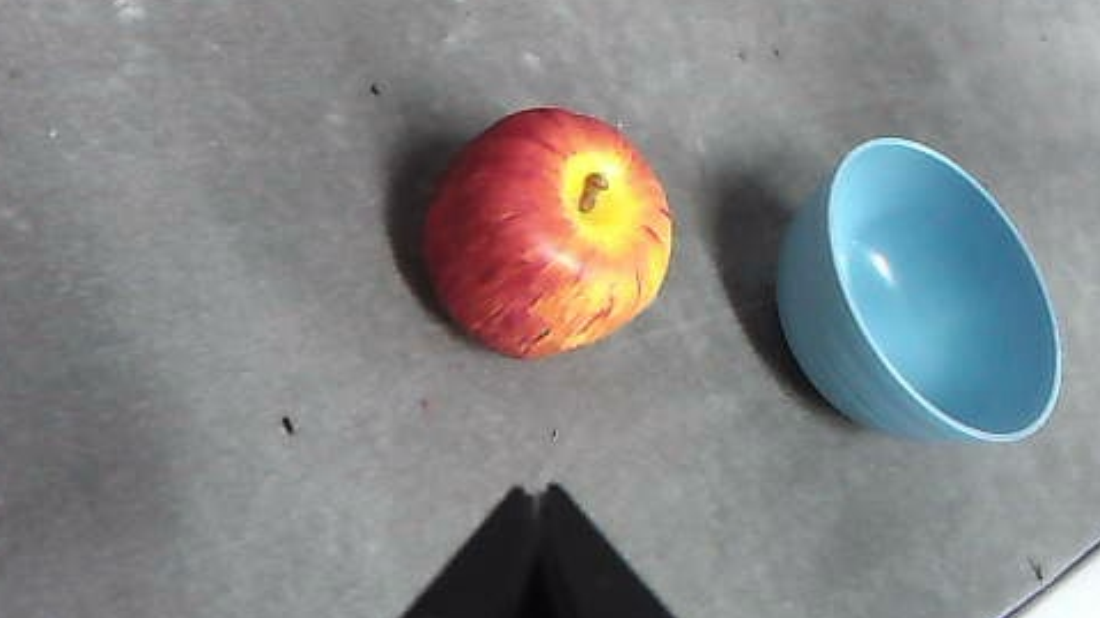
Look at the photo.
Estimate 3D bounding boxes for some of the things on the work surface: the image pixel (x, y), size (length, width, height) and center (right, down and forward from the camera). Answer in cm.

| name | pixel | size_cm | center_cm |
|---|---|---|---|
| red apple | [547, 230] | [6.8, 6.0, 6.3] | [-0.7, -1.8, 32.4] |

